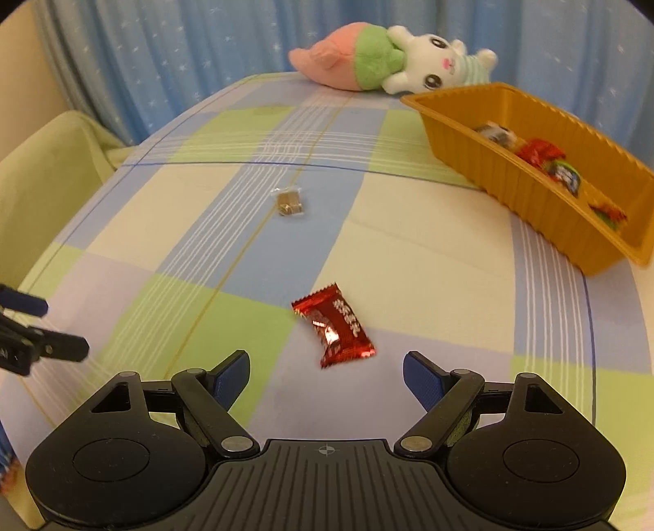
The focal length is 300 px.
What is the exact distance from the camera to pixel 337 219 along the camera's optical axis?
0.26m

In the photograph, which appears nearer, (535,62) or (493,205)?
(493,205)

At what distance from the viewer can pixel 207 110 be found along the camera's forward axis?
506 mm

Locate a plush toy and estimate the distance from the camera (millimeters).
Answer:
[391, 62], 382 millimeters

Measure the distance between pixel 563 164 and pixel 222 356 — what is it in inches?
15.01

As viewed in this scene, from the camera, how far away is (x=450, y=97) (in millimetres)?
282

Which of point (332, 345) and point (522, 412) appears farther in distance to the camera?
point (332, 345)

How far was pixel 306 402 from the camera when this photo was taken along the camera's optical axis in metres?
0.17

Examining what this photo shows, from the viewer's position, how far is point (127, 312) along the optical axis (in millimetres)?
227

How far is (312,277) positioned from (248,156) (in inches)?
8.57

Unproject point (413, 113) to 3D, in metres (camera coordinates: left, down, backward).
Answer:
(-0.130, -0.247, -0.385)

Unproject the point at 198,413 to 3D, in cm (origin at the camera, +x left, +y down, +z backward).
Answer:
(3.2, 3.3, -6.8)

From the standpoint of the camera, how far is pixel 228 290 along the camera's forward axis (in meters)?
0.23

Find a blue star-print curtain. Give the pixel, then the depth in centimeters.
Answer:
(164,62), 71.9 centimeters

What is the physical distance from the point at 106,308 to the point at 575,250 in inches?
16.39

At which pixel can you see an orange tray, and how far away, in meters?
(527, 191), 0.204 meters

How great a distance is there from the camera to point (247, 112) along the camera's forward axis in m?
0.46

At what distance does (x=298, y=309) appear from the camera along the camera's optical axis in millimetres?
197

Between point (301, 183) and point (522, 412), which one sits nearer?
point (522, 412)

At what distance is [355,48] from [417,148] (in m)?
0.22

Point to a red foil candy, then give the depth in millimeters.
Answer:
(334,325), 185 millimeters
